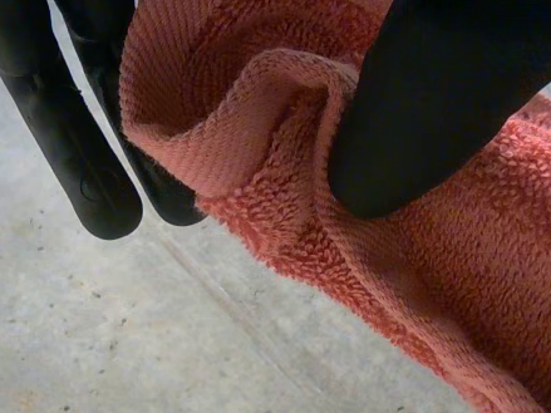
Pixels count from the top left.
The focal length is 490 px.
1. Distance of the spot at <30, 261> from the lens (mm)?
approx. 773 mm
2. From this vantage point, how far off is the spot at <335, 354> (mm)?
approx. 731 mm
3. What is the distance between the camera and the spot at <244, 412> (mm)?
approx. 678 mm
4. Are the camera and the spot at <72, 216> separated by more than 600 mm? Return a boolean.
true
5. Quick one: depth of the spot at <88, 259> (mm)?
approx. 780 mm
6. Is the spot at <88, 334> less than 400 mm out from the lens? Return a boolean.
false
